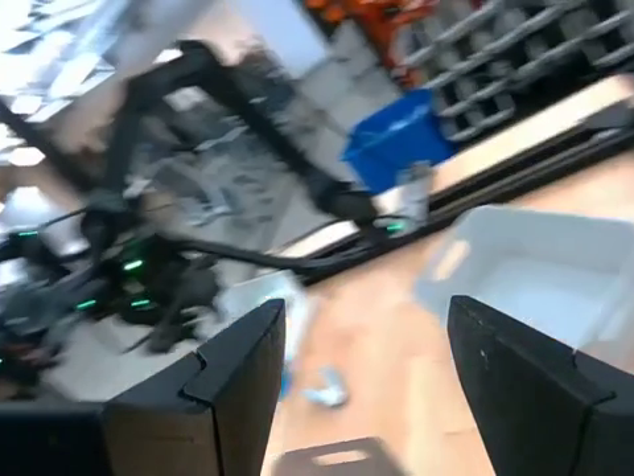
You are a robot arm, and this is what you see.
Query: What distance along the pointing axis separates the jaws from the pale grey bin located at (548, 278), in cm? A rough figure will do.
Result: around 31 cm
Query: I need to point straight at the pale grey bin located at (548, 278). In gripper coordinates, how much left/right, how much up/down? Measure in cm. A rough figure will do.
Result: right 23 cm / down 14 cm
